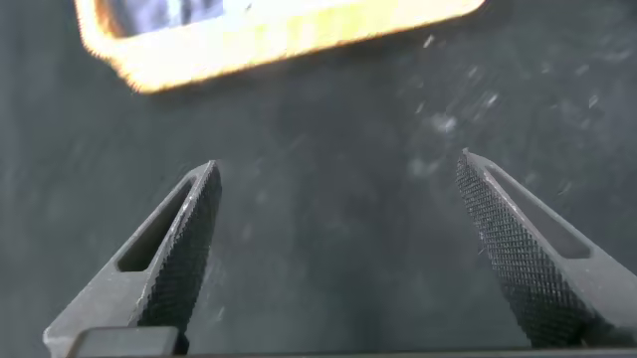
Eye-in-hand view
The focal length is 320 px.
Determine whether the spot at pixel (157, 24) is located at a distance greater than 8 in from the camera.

Yes

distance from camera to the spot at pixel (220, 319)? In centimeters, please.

~28.8 cm

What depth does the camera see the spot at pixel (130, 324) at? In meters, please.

~0.064 m

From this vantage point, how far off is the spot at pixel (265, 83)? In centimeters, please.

~33.8 cm

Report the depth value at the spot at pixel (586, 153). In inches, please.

~12.5 in

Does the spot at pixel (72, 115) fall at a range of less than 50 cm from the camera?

Yes

